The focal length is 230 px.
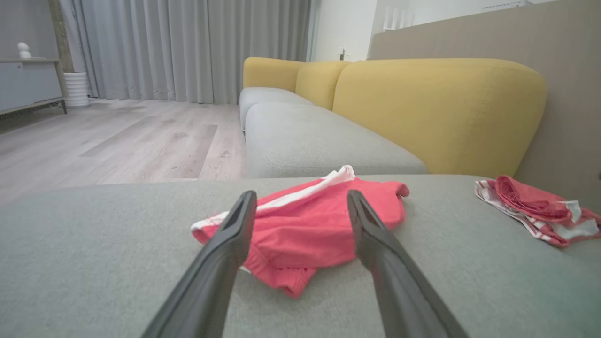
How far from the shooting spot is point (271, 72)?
101.60 inches

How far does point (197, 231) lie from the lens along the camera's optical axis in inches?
9.34

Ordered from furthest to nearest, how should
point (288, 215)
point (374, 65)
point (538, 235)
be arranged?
point (374, 65) → point (538, 235) → point (288, 215)

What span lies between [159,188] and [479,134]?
839 millimetres

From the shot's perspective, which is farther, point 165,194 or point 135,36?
point 135,36

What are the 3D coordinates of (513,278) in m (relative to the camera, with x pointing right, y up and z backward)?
(0.244, -0.113, -0.250)

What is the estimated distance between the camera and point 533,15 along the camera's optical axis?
728 mm

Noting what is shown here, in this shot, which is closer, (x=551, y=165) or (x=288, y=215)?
(x=288, y=215)

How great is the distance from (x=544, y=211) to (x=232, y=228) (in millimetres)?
472

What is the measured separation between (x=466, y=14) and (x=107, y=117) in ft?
9.575

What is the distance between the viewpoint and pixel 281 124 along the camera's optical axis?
92.7 centimetres

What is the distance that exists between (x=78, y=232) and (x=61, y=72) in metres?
2.843

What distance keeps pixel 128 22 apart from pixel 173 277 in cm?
384.4

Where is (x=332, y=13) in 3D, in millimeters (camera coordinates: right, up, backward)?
(340, 1783, -2418)

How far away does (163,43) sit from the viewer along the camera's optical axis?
2916mm

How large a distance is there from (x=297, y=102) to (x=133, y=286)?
1577 millimetres

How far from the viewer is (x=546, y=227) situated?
1.070 ft

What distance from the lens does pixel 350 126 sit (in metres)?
1.001

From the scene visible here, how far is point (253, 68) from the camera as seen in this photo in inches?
100.86

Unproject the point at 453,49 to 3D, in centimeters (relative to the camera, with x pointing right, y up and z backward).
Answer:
(72.2, 61.0, -104.9)

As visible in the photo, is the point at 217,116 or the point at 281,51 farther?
the point at 281,51

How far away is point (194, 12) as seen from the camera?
2853 mm

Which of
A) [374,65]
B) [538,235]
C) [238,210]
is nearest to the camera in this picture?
[238,210]
